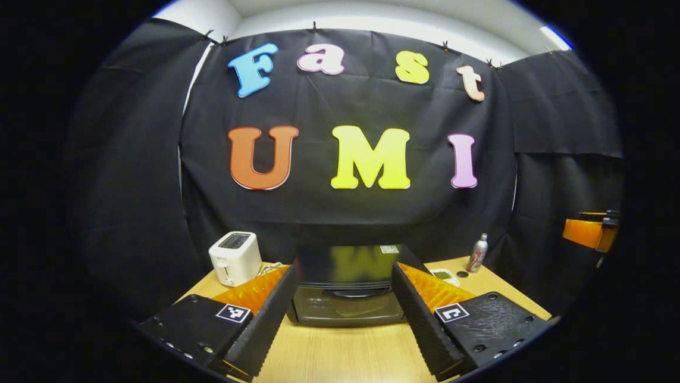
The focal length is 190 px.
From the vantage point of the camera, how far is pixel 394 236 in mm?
770

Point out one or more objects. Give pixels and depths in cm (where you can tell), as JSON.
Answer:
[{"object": "wooden table", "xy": [338, 356]}, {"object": "black electric oven", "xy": [347, 287], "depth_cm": 32.2}, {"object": "white toaster", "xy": [235, 257], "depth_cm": 45.9}, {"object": "divided plate", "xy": [445, 276], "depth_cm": 54.5}]

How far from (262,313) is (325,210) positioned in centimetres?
67.9

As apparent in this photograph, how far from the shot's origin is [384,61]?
719mm

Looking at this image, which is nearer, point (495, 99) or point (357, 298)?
point (357, 298)

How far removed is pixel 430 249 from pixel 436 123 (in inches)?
26.83

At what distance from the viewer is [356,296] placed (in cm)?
31.0

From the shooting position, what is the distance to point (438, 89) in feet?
2.444

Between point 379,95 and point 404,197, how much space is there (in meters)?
0.532

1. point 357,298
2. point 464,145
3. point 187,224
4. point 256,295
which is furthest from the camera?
point 464,145

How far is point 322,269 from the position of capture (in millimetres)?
389

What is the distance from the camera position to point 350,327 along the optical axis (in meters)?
0.363

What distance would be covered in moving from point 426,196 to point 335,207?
39.8 centimetres

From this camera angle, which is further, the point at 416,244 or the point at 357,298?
the point at 416,244

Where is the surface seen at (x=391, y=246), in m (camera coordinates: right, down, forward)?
(0.147, 0.179, 0.509)

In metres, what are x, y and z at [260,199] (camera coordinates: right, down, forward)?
(-0.324, 0.037, 0.724)

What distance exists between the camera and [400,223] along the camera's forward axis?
2.519 ft

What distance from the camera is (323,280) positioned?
34.5 cm
